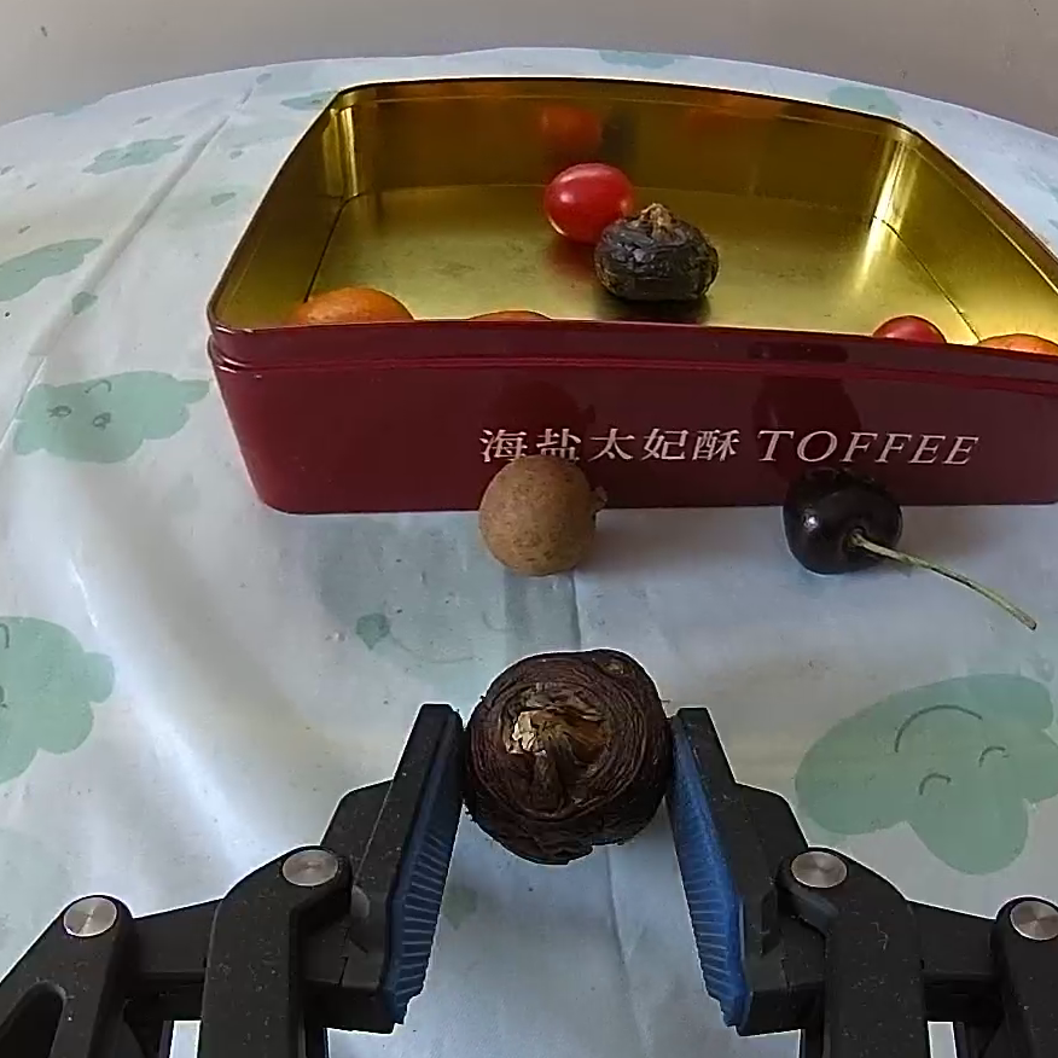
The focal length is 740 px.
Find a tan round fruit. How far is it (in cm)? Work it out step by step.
Pixel: (540, 504)
Edges: (525, 573), (551, 457)
Span in the image = sqrt((551 - 525)^2 + (573 - 457)^2) = 119 px
Real span ≈ 2.4 cm
Depth = focal length * real span / span in the image = 740 * 2.4 / 119 = 14.9 cm
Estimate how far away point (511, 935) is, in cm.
11.3
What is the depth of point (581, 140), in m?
0.27
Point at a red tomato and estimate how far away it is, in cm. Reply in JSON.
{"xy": [587, 198], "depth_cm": 23.8}
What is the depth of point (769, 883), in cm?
7.6
